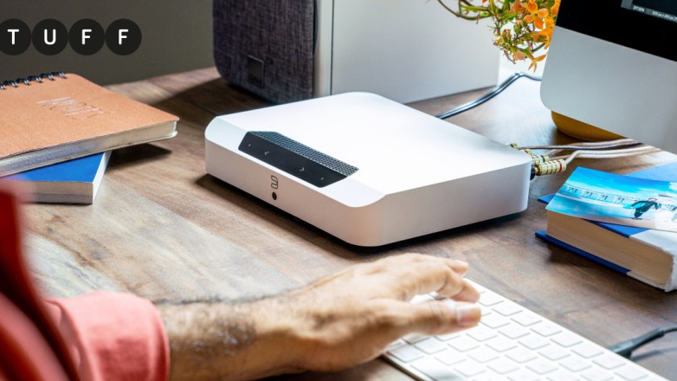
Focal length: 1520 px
the blue book at <64, 180> vs the shirt sleeve at <116, 355>, which is further away
A: the blue book
B: the shirt sleeve
Answer: A: the blue book
